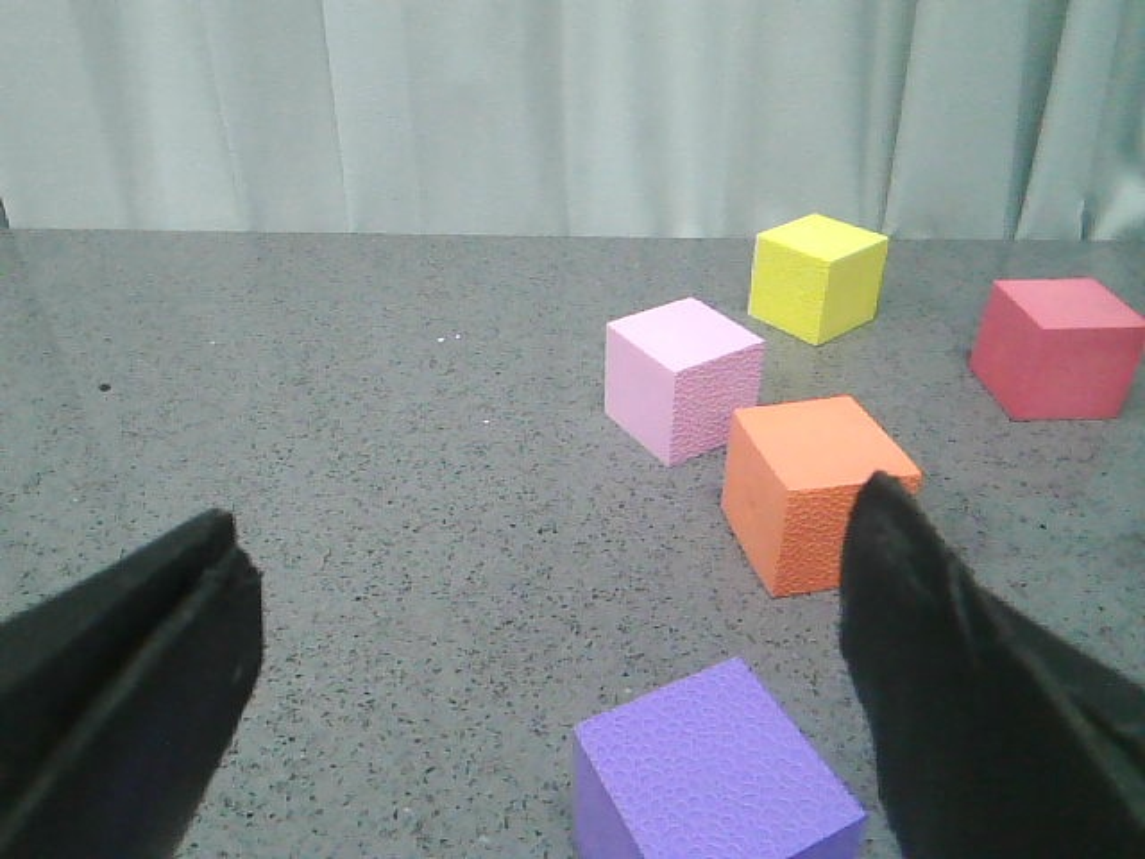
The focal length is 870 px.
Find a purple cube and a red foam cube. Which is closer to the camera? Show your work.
Purple cube: pixel (698, 770), depth ≈ 24.8 cm
Red foam cube: pixel (1060, 348), depth ≈ 47.5 cm
Comparison: 24.8 < 47.5
Answer: purple cube
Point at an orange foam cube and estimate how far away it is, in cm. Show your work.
Location: (800, 457)
Edges: (740, 543), (868, 415)
Size in pixels = √((868 − 740)² + (543 − 415)²) = 181 px
True size ≈ 8.1 cm
Depth = focal length × true size ÷ size in pixels = 870 × 8.1 ÷ 181 = 38.9 cm
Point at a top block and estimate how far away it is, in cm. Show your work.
Location: (816, 267)
Edges: (754, 268), (879, 291)
Size in pixels = √((879 − 754)² + (291 − 268)²) = 127 px
True size ≈ 8.5 cm
Depth = focal length × true size ÷ size in pixels = 870 × 8.5 ÷ 127 = 58.2 cm
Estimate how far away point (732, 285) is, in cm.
65.6
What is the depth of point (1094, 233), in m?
0.73
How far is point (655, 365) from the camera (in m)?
0.45
